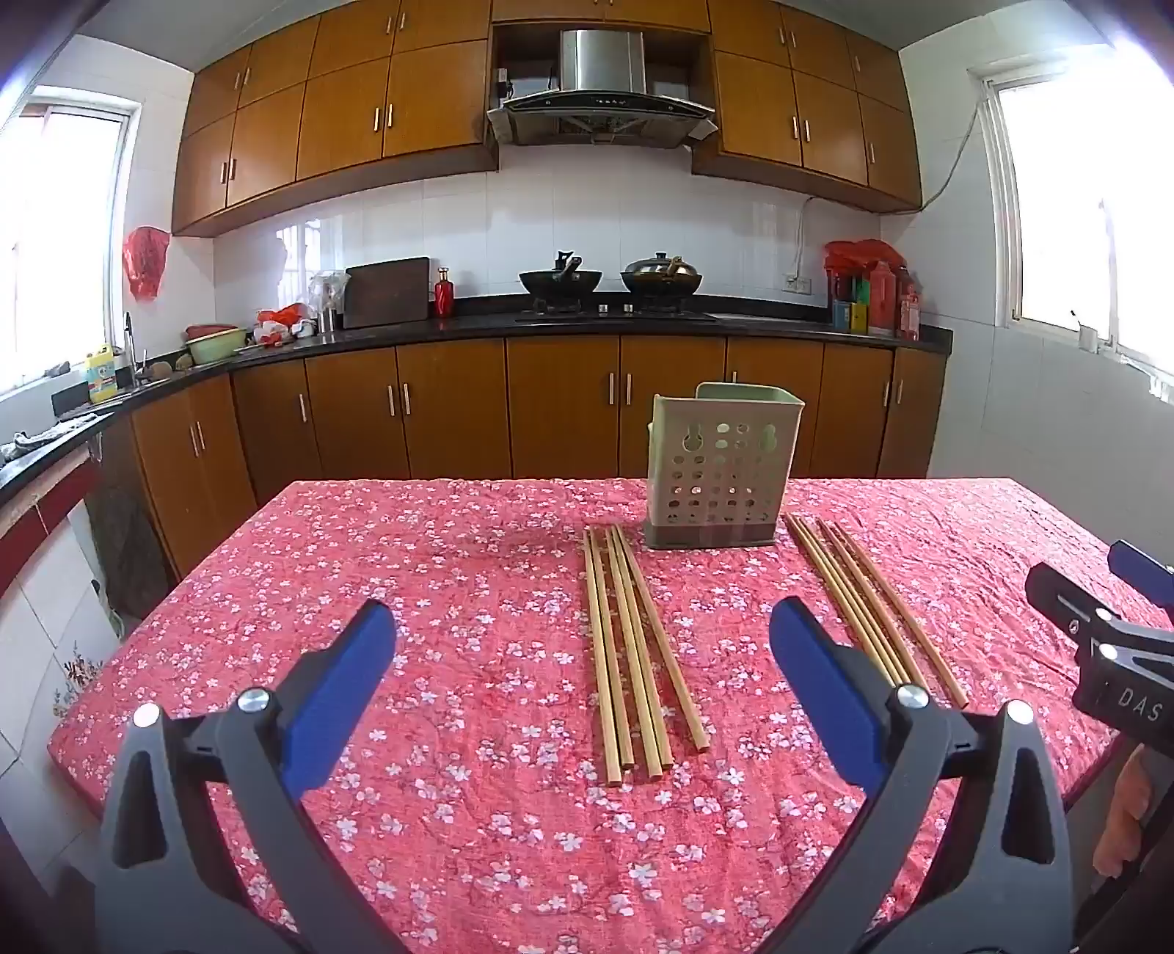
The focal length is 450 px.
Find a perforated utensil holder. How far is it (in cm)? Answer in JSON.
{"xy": [723, 445], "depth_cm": 37.3}
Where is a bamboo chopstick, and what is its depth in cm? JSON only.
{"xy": [698, 733], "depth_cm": 21.8}
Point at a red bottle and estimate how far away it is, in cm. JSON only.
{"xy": [442, 289], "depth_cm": 176.2}
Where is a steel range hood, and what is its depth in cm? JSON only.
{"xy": [605, 104], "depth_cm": 121.2}
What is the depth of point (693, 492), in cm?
39.4
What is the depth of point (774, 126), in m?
1.310
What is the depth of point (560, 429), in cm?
155.0
